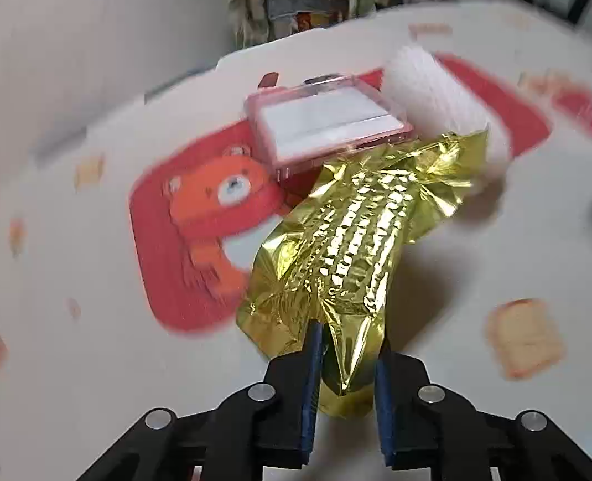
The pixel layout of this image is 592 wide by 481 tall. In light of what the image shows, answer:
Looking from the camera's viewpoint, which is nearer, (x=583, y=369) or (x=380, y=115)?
(x=583, y=369)

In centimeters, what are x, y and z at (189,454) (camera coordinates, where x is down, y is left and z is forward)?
(5.1, 2.7, 6.8)

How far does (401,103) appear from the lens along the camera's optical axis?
0.686 feet

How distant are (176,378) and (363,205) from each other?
14.4 centimetres

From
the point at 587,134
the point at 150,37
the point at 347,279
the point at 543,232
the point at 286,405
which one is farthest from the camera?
the point at 150,37

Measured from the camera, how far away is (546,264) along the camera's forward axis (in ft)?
0.568

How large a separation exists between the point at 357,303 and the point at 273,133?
160mm

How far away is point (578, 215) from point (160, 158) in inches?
14.15

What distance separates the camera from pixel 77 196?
29.9 centimetres

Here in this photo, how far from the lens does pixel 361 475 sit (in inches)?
5.37

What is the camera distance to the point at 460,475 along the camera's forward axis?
0.048m

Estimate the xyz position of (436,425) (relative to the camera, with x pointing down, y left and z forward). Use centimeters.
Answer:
(4.4, -3.1, 6.6)

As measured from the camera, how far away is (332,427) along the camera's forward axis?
0.501 ft

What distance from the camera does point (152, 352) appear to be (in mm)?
193

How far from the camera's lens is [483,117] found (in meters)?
0.188

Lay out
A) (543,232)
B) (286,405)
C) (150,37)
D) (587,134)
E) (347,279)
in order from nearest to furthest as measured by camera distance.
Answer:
1. (286,405)
2. (347,279)
3. (543,232)
4. (587,134)
5. (150,37)

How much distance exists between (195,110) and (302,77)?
0.120 m

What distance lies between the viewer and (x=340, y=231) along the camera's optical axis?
14.2 cm

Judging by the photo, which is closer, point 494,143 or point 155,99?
point 494,143

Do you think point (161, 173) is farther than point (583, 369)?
Yes

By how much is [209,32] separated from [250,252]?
993mm

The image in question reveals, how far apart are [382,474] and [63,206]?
1.171ft

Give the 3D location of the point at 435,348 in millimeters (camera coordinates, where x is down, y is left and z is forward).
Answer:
(58, -73, 164)
